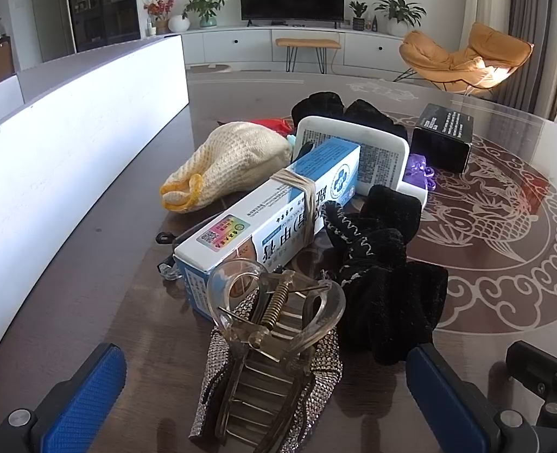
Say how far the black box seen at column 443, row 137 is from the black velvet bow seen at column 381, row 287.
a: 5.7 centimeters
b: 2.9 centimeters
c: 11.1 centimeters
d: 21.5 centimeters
d: 21.5 centimeters
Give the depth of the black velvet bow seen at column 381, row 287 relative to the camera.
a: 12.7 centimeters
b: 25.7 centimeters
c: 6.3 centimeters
a: 12.7 centimeters
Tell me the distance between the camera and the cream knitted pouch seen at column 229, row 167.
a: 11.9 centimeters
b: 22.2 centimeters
b: 22.2 centimeters
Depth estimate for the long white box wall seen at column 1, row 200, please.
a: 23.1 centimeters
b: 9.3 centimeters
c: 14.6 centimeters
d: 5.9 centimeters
c: 14.6 centimeters
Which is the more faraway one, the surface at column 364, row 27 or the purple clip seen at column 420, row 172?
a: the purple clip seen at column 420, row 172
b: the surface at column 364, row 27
b: the surface at column 364, row 27
